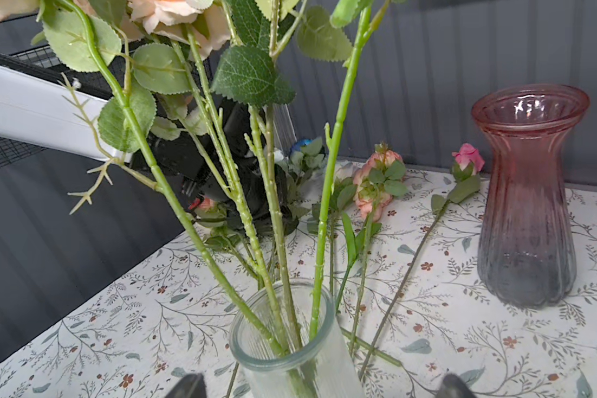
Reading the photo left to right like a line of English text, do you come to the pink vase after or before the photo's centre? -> after
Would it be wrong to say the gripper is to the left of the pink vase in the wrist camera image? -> no
